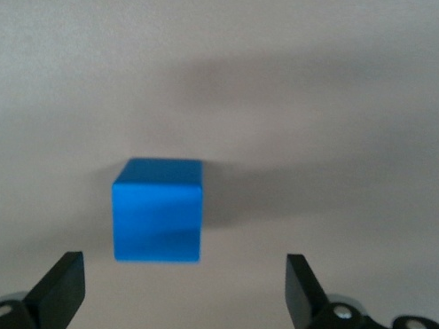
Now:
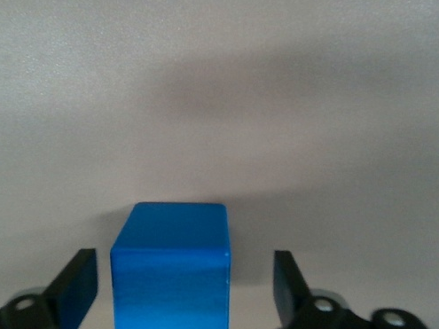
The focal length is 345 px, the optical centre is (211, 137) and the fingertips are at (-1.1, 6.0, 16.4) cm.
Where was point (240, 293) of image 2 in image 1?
[214, 236]
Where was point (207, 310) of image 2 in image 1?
[184, 234]
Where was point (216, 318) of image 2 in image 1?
[191, 241]
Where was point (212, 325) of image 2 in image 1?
[188, 246]
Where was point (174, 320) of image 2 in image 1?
[159, 242]
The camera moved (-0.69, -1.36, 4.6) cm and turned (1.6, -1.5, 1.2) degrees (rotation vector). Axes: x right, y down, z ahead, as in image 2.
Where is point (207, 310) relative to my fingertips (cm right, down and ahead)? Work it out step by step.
Same point in image 1: (184, 234)
Lens distortion: small
Corrected for the turn = (184, 234) rotated by (-1.6, 1.5, -1.2) degrees = (195, 245)
Disparity in y = 245 − 310 = -65 px
Pixels from centre = 245 − 137 = 108 px
Depth = (focal length × move down − pixels from centre × move ahead) ÷ disparity = (345 × (-1.36) − 108 × 4.6) ÷ (-65) = (-469.2 − 496.8) ÷ (-65) = -966 ÷ (-65) = 14.9 cm
Right of the camera = (x − centre x) × depth ÷ focal length = (207 − 211) × 14.9 ÷ 345 = -0.2 cm
Down from the camera = (y − centre y) × depth ÷ focal length = (310 − 137) × 14.9 ÷ 345 = 7.5 cm
From the fingertips = (right, down, depth) − fingertips = (-0.2, 7.5, 14.9) − (-1.1, 6.0, 16.4) = (0.9, 1.5, -1.5) cm
Between the fingers? maybe
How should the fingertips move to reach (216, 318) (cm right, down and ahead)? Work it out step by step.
Same point in image 1: (191, 241)
Lens distortion: small
Corrected for the turn = (191, 241) rotated by (-1.6, 1.5, -1.2) degrees = (202, 252)
Disparity in y = 252 − 318 = -66 px
Pixels from centre = 252 − 137 = 115 px
Depth = (focal length × move down − pixels from centre × move ahead) ÷ disparity = (345 × (-1.36) − 115 × 4.6) ÷ (-66) = (-469.2 − 529) ÷ (-66) = -998.2 ÷ (-66) = 15.1 cm
Right of the camera = (x − centre x) × depth ÷ focal length = (216 − 211) × 15.1 ÷ 345 = 0.2 cm
Down from the camera = (y − centre y) × depth ÷ focal length = (318 − 137) × 15.1 ÷ 345 = 7.9 cm
From the fingertips = (right, down, depth) − fingertips = (0.2, 7.9, 15.1) − (-1.1, 6.0, 16.4) = (1.3, 1.9, -1.3) cm
Between the fingers? no
